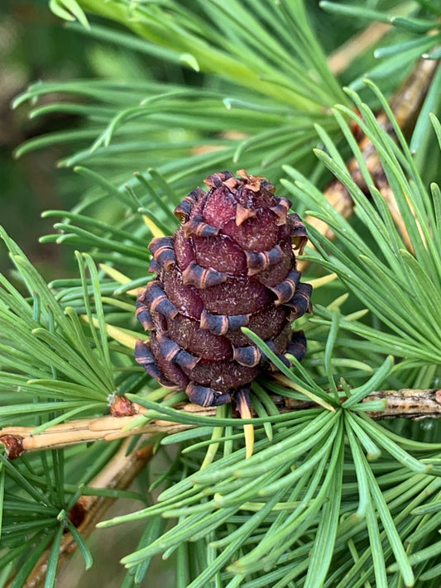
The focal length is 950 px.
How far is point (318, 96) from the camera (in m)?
0.16
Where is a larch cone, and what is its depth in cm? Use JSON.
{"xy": [224, 289], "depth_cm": 11.2}
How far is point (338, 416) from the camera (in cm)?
11.5
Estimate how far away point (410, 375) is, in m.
0.14
